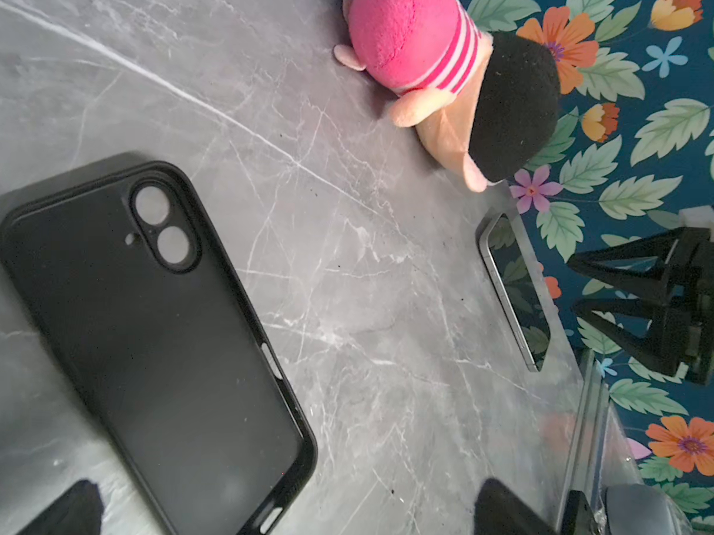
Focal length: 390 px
Query: Which object has the greater depth, pixel (36,313) or pixel (582,490)? Reply in plain English.
Result: pixel (582,490)
Query: Which object has the greater depth, the black phone case at pixel (153,360) or pixel (311,325)? Reply in plain English.
Result: pixel (311,325)
Query: Which object has the greater depth, pixel (641,199) or pixel (338,24)? Reply in plain English.
Result: pixel (641,199)
Query: Which object has the greater depth, pixel (4,137) or pixel (182,166)? Reply in plain English.
Result: pixel (182,166)
